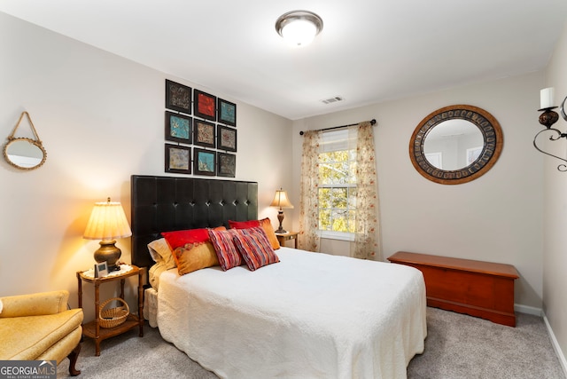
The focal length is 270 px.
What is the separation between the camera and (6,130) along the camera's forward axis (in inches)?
77.0

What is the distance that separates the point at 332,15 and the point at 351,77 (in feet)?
3.75

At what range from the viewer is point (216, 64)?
8.82 ft

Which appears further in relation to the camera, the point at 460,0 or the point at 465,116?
the point at 465,116

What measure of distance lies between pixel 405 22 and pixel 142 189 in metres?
2.64

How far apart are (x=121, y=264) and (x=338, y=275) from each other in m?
1.94

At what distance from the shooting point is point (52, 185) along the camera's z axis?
2.16 metres

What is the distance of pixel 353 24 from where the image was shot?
205 cm

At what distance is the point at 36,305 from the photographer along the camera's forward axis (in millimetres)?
1770

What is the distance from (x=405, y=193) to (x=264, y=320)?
2.74 metres

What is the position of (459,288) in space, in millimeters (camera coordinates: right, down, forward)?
(1867, 1044, 2867)

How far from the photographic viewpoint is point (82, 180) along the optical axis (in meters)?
2.33

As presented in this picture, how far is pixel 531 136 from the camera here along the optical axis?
2848 mm

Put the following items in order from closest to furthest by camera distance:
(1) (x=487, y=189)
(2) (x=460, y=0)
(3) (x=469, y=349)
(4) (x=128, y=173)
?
(2) (x=460, y=0) < (3) (x=469, y=349) < (4) (x=128, y=173) < (1) (x=487, y=189)

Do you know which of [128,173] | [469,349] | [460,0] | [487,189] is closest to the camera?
[460,0]

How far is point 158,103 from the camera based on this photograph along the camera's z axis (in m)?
2.82

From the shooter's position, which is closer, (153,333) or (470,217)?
(153,333)

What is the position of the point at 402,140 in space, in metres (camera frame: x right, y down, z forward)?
(1.60, -0.66, 3.63)

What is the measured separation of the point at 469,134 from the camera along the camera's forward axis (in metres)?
3.18

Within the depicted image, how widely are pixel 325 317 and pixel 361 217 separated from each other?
2548 mm

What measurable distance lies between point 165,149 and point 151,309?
5.18 feet

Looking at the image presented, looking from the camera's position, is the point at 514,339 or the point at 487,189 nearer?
the point at 514,339

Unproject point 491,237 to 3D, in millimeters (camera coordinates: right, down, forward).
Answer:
(2349, 541, 3053)
